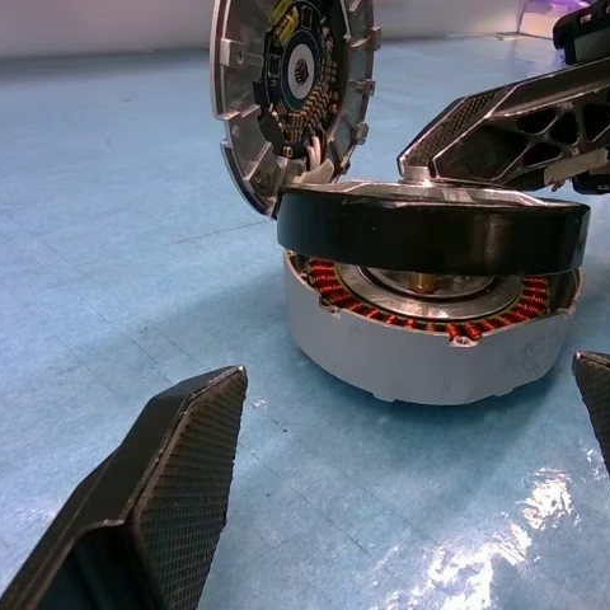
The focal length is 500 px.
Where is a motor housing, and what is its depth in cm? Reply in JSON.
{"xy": [433, 337], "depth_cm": 12.2}
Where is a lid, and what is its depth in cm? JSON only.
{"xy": [287, 97], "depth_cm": 15.1}
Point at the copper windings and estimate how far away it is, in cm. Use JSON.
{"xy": [334, 290], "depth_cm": 14.9}
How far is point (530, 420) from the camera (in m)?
0.149
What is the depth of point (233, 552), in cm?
10.9
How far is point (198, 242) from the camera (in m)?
0.222
